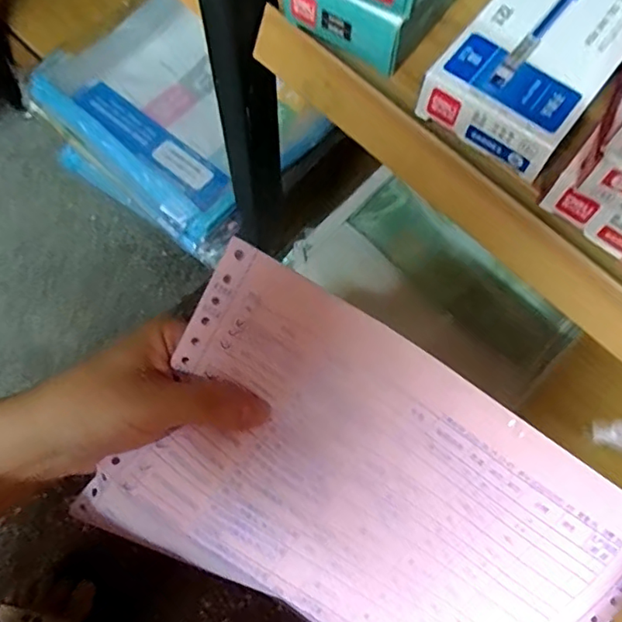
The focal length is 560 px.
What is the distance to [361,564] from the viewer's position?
0.864 ft

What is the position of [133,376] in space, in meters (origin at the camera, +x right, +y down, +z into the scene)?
(-0.081, 0.031, 0.256)

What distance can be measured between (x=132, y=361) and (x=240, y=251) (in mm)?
75

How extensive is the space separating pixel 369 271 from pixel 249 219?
163 mm

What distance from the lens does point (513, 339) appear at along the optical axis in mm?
569

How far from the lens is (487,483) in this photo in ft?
0.813

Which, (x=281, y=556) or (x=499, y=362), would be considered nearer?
(x=281, y=556)

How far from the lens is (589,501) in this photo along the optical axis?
0.242 metres

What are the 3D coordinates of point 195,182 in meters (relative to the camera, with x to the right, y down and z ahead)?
(-0.112, -0.123, 0.560)

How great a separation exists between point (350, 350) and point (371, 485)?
0.065 m

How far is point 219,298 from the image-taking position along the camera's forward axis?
246mm

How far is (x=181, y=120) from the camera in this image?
0.607 m

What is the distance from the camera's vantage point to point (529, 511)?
0.806ft

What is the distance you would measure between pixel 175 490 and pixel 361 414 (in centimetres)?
9.6

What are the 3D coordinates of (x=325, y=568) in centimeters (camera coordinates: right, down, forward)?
(0.7, 12.6, 26.4)

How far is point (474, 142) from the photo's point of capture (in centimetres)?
27.8

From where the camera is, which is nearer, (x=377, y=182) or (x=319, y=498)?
(x=319, y=498)

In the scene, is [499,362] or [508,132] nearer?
[508,132]

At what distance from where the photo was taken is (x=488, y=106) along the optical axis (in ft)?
0.864

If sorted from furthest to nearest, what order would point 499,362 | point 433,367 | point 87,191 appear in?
point 87,191 → point 499,362 → point 433,367

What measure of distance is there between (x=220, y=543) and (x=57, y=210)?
70.8 cm

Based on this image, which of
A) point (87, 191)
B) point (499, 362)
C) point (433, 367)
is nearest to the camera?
point (433, 367)

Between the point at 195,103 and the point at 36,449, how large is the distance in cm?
45.5
